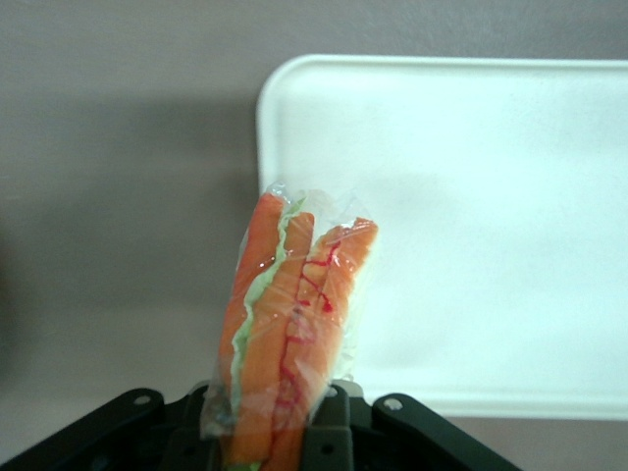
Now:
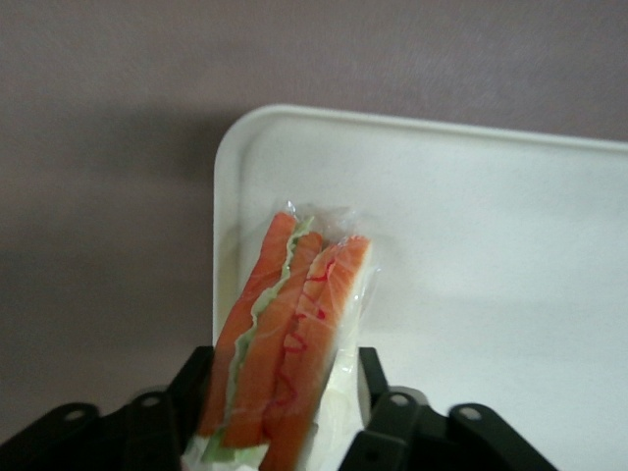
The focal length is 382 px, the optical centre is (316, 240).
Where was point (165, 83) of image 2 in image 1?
[208, 47]
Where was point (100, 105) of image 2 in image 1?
[153, 72]
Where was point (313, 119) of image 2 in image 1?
[337, 66]
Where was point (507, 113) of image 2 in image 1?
[502, 44]
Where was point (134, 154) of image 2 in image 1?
[186, 112]
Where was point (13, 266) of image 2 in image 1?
[87, 223]
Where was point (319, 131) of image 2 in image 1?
[343, 77]
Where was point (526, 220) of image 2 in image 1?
[523, 137]
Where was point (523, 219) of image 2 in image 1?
[520, 137]
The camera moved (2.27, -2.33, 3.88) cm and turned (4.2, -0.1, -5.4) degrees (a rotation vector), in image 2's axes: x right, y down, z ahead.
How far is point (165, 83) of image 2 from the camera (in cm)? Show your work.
In image 1: (208, 47)
Lens distortion: small
Corrected for the turn = (208, 47) rotated by (-4.2, 0.1, 5.4) degrees = (229, 72)
Parallax in x = 229 - 165 = 64 px
Pixels from centre = 229 - 316 = -87 px
Depth = (focal length × move right - pixels from centre × move ahead) / parallax = (382 × 2.27 - (-87) × 3.88) / 64 = (867.14 - (-337.56)) / 64 = 1204.7 / 64 = 18.8 cm
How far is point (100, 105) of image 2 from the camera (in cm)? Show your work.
In image 1: (153, 72)
Lens distortion: small
Corrected for the turn = (153, 72) rotated by (-4.2, 0.1, 5.4) degrees = (173, 91)
Parallax in x = 173 - 100 = 73 px
Pixels from centre = 173 - 316 = -143 px
Depth = (focal length × move right - pixels from centre × move ahead) / parallax = (382 × 2.27 - (-143) × 3.88) / 73 = (867.14 - (-554.84)) / 73 = 1421.98 / 73 = 19.5 cm
